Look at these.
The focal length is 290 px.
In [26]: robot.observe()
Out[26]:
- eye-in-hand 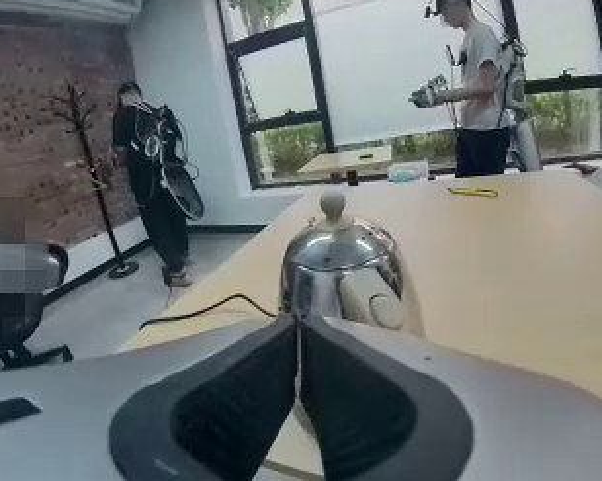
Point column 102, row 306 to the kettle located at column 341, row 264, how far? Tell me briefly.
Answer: About 8.1 ft apart.
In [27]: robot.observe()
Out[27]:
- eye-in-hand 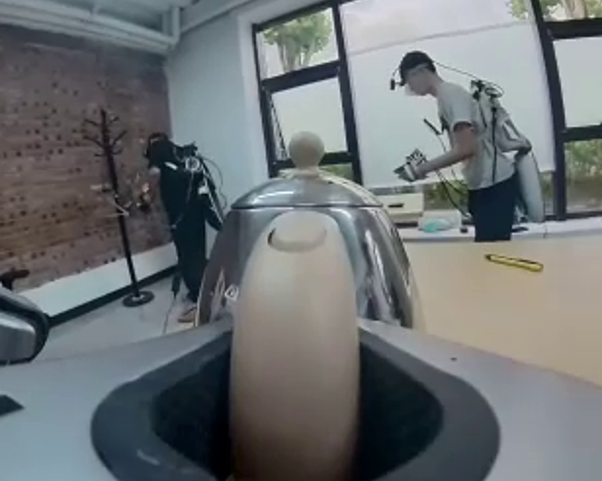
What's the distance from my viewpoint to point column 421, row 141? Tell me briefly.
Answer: Roughly 7.5 ft.
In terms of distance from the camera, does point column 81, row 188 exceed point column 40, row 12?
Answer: Yes
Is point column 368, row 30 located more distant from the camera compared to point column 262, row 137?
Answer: No
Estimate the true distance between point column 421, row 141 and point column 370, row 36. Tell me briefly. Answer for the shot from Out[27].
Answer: Just about 3.4 ft.
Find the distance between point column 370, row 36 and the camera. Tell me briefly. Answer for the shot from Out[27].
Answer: About 7.0 ft from the camera.
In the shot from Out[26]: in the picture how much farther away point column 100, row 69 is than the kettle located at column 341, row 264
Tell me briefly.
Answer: 6.6 ft behind.
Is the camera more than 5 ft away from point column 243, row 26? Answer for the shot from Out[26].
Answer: Yes
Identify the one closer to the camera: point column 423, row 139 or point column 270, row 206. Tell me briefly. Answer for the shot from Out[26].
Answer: Point column 423, row 139 is in front.
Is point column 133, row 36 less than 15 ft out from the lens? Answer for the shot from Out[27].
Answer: Yes
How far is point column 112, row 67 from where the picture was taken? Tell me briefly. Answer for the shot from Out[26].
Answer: Maybe 7.8 ft.
